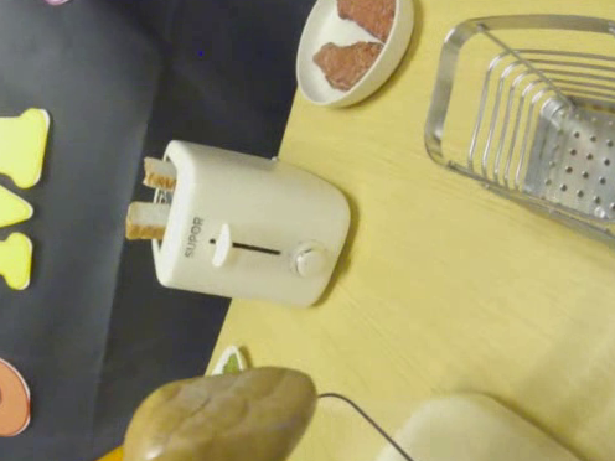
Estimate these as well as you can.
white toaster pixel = (247,219)
